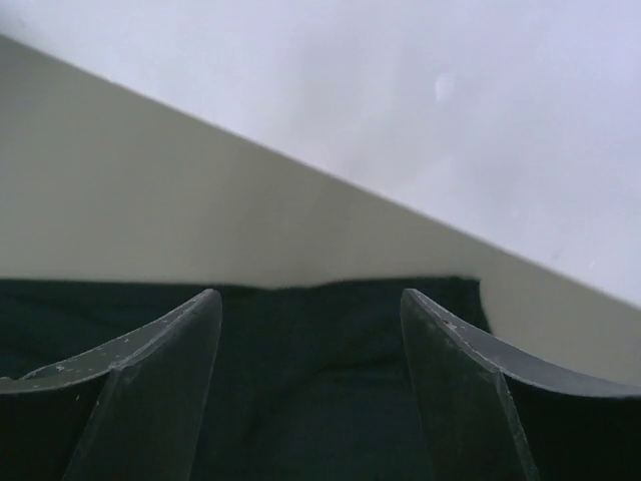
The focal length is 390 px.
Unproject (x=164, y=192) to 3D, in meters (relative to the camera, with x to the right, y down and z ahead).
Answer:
(-0.158, -0.052, 0.397)

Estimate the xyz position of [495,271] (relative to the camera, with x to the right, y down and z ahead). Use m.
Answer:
(0.173, 0.027, 0.388)

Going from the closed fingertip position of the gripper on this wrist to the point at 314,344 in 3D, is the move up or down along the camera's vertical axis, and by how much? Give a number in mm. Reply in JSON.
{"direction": "down", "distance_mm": 70}

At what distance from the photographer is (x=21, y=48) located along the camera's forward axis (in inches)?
17.51

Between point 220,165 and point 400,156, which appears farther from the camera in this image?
point 220,165

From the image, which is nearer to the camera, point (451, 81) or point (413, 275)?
point (451, 81)

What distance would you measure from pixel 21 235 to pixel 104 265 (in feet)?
0.293

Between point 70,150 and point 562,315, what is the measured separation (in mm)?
525

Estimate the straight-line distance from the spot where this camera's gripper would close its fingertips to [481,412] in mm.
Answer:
81

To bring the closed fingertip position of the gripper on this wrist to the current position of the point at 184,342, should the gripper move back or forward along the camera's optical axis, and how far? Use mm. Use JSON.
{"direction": "back", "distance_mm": 44}

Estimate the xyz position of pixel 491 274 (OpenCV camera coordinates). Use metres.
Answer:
(0.169, 0.030, 0.387)

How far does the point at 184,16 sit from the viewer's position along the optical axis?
30.0cm

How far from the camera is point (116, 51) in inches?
15.27

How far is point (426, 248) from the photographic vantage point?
1.285ft

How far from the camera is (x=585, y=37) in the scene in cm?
19.0

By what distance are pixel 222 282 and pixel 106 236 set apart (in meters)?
0.124

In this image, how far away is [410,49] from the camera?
23.9 centimetres

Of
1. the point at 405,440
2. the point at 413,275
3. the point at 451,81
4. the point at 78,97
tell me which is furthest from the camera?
the point at 78,97

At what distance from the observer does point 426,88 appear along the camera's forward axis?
261mm

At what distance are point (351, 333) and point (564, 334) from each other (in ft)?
0.677

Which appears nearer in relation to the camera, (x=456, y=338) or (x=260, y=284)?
(x=456, y=338)

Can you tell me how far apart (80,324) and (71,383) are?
0.336 metres

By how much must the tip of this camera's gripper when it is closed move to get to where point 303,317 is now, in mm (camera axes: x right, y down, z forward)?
(-11, 46, 207)

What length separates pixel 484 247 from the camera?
39.6cm

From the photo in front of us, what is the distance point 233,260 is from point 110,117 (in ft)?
0.701

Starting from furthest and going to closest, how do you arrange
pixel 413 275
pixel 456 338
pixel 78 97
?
pixel 78 97
pixel 413 275
pixel 456 338

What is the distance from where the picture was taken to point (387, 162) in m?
0.356
